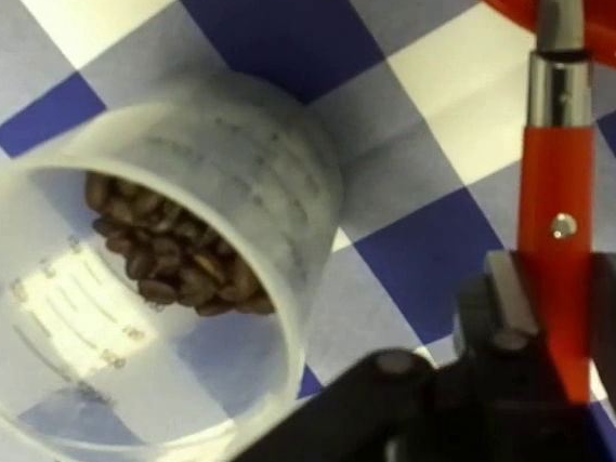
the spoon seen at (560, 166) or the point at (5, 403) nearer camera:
spoon seen at (560, 166)
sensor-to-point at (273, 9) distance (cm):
21.6
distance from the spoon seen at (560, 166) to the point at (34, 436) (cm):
13.6
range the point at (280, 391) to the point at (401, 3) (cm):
10.3
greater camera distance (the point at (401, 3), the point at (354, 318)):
point at (354, 318)
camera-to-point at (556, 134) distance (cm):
15.4
